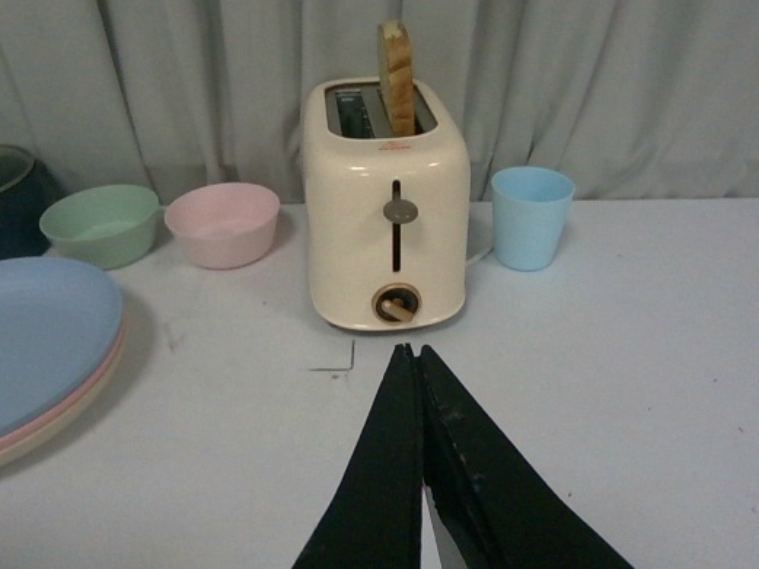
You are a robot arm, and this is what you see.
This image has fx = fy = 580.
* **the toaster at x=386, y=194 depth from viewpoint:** 415 millimetres
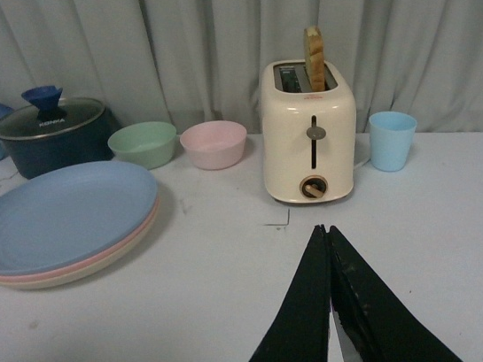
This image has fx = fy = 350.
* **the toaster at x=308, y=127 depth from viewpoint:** 447 millimetres
